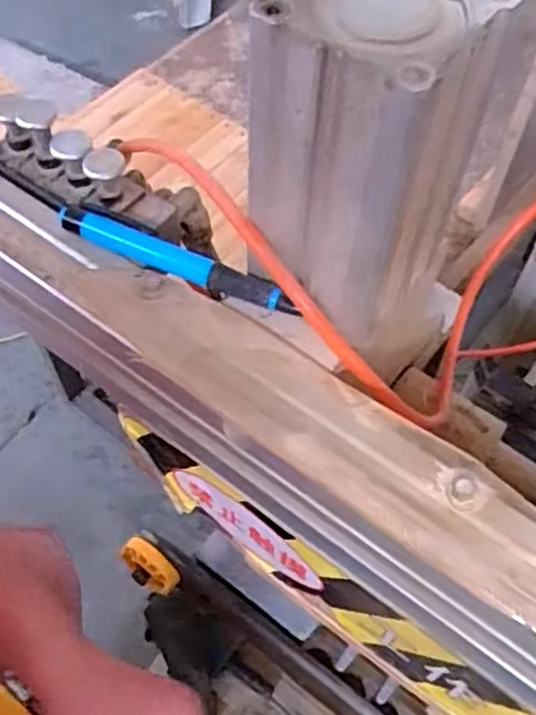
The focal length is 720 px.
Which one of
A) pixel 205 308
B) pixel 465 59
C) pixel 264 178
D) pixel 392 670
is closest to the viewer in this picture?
pixel 465 59

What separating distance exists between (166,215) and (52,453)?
133.6 cm

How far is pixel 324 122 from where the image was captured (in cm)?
24.8

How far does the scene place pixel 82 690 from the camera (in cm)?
36.1

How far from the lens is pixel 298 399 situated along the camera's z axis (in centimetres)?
29.3

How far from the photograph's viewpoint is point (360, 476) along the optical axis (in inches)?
10.74

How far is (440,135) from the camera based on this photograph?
24.8cm

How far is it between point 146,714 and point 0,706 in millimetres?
150

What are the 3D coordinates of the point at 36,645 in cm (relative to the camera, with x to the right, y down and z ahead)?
(-12.5, 15.5, 36.8)

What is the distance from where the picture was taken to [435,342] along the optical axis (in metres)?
0.47

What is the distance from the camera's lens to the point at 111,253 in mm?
327

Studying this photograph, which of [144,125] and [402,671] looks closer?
[402,671]

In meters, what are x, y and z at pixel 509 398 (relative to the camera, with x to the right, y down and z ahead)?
(0.173, 0.031, 0.521)

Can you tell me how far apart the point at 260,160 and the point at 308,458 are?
115 mm

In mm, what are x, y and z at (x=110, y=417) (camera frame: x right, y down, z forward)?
(-343, 132, 1534)

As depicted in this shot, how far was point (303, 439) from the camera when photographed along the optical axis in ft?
0.92

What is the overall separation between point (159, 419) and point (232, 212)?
0.12 meters

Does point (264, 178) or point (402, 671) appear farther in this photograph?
point (402, 671)

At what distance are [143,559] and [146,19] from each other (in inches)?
81.30

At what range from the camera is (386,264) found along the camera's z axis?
0.925 ft

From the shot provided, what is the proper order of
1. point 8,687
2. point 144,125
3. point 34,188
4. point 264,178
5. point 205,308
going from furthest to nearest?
point 144,125 > point 8,687 > point 34,188 > point 205,308 > point 264,178

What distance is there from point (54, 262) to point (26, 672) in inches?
8.47

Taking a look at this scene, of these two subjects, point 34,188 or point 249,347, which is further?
point 34,188
